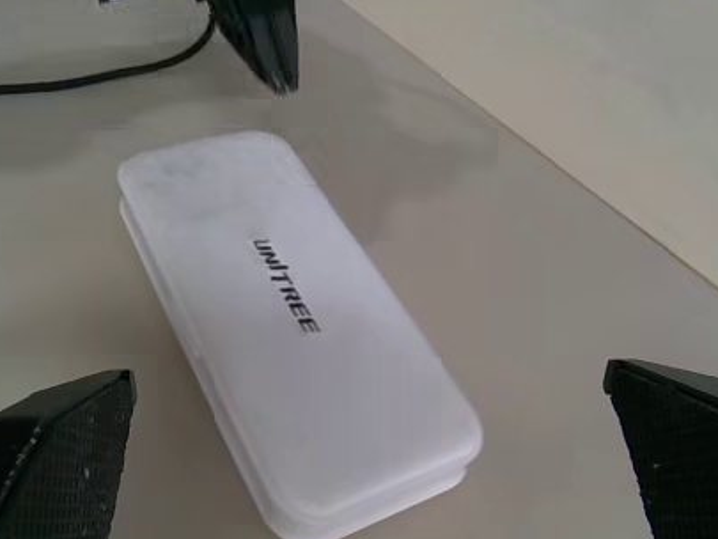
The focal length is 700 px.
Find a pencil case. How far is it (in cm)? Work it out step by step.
Position in the image: (298, 339)
Opposite edges: (193, 369), (384, 280)
Apparent span = √((384 - 193)² + (369 - 280)²) = 211 px
True span ≈ 8.5 cm
Depth = focal length × true span / apparent span = 700 × 8.5 / 211 = 28.2 cm
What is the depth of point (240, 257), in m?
0.293
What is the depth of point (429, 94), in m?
0.419
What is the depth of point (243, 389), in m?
0.253
